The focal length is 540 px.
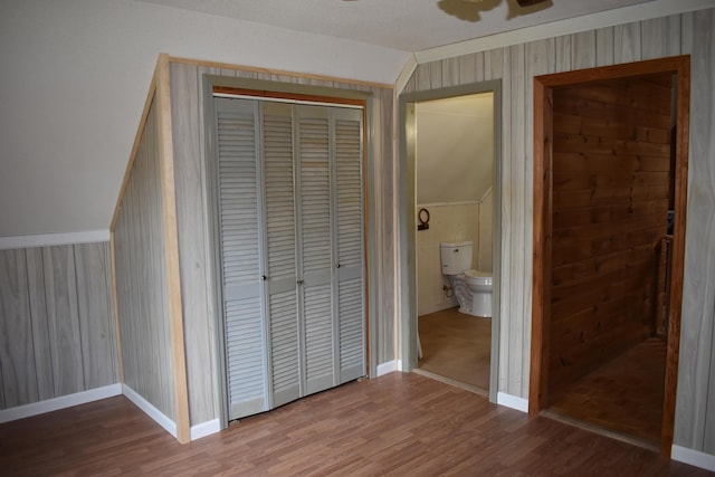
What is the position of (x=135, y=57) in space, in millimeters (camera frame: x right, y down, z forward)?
(-1116, -911, 2693)

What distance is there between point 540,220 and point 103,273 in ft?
9.58

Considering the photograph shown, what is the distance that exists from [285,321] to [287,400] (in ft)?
1.74

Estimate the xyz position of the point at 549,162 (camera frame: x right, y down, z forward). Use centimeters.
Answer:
(117, -46, 327)

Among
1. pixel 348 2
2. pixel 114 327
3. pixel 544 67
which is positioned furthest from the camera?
pixel 114 327

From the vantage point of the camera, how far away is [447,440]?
3043 mm

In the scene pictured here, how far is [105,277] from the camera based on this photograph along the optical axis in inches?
146

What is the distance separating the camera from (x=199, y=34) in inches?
113

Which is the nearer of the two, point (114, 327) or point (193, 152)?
point (193, 152)

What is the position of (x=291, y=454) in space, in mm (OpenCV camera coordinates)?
(-360, 1169, 2900)

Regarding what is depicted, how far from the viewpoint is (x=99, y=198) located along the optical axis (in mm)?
3393

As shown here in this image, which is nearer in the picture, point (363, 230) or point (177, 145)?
point (177, 145)

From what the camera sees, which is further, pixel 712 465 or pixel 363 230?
pixel 363 230

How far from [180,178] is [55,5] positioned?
98 centimetres

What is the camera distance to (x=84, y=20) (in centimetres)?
241

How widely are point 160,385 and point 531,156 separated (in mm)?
2638

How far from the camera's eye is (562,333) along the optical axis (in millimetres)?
3668

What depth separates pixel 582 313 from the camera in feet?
12.7

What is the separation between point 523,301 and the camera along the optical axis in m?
3.38

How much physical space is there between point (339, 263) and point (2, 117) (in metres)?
2.09

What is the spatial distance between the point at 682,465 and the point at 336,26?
302cm

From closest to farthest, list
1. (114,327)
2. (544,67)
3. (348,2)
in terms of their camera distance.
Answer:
(348,2)
(544,67)
(114,327)

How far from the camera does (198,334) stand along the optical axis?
308 centimetres
